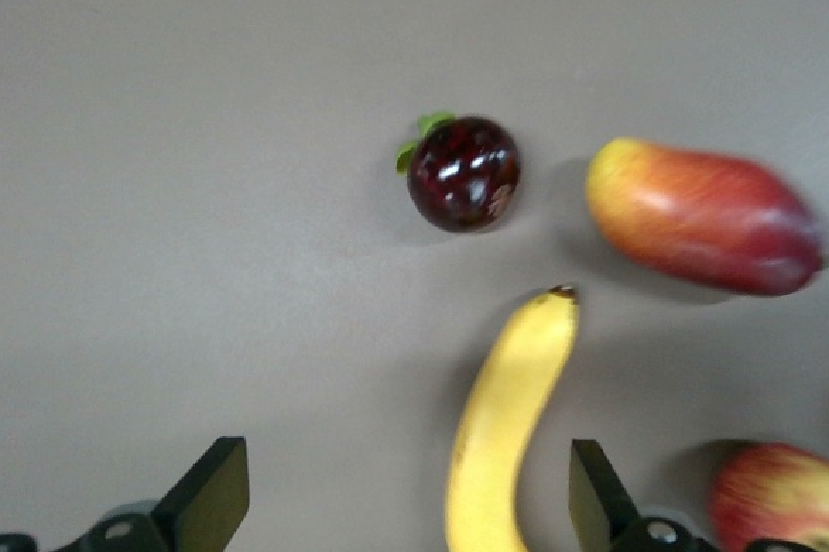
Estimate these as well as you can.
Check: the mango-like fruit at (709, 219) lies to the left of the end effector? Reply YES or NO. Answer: NO.
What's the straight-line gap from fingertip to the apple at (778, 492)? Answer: Roughly 19.4 cm.
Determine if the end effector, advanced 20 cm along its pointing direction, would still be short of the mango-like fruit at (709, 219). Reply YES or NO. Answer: NO.
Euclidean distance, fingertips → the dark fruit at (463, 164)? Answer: Distance is 15.7 cm.
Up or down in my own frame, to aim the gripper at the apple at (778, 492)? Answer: You'd move down.
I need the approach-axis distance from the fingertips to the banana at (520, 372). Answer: 11.8 cm ahead.
